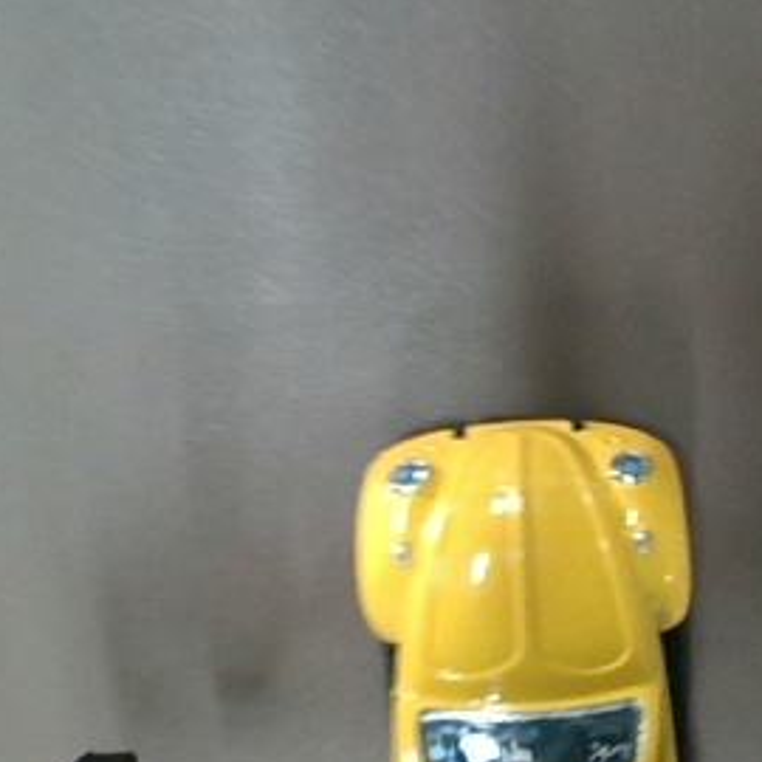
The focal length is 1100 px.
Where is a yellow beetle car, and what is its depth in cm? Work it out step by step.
Position in the image: (520, 546)
Endpoints: (394, 728), (670, 722)
Size in the image = sqrt((670 - 394)^2 + (728 - 722)^2) = 276 px
True size: about 3.7 cm
Depth = focal length * true size / size in the image = 1100 * 3.7 / 276 = 14.7 cm
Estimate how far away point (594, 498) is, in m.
0.151
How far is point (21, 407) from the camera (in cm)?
16.5
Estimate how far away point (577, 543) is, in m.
0.148
